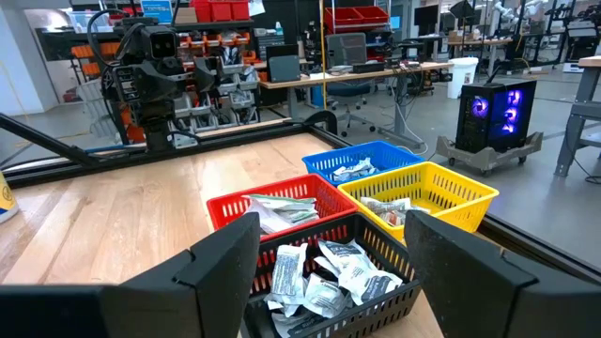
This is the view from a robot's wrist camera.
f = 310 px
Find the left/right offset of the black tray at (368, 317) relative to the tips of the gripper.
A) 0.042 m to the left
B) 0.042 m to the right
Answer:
B) 0.042 m to the right
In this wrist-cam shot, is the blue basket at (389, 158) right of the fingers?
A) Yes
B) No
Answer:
A) Yes
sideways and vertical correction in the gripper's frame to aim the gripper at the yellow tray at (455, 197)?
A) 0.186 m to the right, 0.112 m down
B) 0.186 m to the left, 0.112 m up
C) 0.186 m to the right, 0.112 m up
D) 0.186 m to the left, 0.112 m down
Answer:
A) 0.186 m to the right, 0.112 m down
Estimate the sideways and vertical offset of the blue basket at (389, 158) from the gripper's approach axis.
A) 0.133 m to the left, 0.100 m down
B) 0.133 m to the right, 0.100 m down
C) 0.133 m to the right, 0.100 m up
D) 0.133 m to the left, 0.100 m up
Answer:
B) 0.133 m to the right, 0.100 m down
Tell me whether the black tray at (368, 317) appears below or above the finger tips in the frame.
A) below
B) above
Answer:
A) below
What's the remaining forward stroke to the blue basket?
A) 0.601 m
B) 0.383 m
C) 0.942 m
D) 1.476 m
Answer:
B) 0.383 m
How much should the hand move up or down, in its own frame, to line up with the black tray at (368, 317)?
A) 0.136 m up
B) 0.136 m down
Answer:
B) 0.136 m down
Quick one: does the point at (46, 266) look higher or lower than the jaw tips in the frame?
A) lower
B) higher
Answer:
A) lower
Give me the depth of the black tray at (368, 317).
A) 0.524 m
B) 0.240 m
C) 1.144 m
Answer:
B) 0.240 m
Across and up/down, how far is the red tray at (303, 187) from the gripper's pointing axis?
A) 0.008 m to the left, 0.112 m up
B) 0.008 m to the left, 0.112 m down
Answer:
B) 0.008 m to the left, 0.112 m down
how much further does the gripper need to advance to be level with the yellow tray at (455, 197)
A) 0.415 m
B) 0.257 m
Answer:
B) 0.257 m
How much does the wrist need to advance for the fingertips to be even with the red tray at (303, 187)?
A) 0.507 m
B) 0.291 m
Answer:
B) 0.291 m
